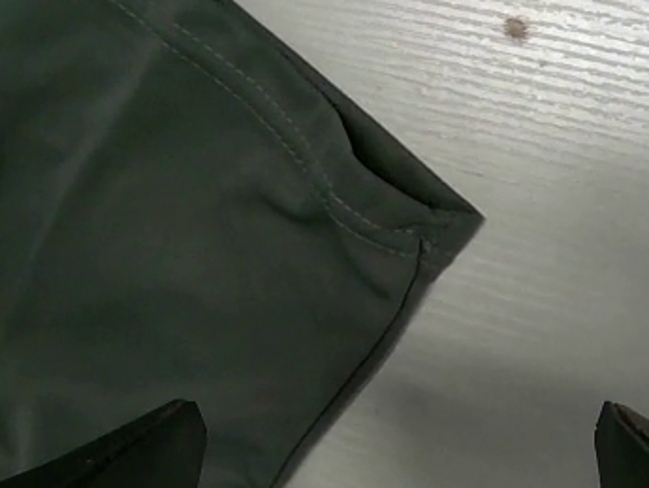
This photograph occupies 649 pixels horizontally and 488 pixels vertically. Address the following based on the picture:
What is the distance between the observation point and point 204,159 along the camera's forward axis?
230 mm

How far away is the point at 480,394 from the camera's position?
20.7cm

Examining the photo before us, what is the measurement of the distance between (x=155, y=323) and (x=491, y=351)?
0.11m

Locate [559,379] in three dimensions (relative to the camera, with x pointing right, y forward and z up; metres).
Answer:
(0.065, 0.197, -0.038)

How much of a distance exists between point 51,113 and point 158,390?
0.304ft

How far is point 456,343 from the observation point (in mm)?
208

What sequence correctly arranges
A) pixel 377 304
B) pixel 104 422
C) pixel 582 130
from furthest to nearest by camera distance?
pixel 104 422 > pixel 377 304 > pixel 582 130

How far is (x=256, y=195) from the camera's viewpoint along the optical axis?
0.738ft

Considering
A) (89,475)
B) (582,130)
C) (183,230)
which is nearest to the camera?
(89,475)

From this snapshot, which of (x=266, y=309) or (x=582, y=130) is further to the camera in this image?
(x=266, y=309)

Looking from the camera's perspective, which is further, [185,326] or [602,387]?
[185,326]

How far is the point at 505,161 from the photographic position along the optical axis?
0.646ft

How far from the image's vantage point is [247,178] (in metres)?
0.23

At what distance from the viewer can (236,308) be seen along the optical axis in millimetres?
233

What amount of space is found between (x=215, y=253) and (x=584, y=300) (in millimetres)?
111

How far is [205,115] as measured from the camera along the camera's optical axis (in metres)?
0.23

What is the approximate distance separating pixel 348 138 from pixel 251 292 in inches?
2.21

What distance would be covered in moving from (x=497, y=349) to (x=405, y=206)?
0.157 ft

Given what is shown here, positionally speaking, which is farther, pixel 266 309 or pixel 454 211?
pixel 266 309

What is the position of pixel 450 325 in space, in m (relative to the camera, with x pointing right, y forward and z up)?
(0.036, 0.208, -0.023)

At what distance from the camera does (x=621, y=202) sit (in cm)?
18.6

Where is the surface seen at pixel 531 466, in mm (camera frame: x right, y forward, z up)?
(60, 203, -64)

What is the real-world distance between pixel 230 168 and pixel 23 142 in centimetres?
7.2
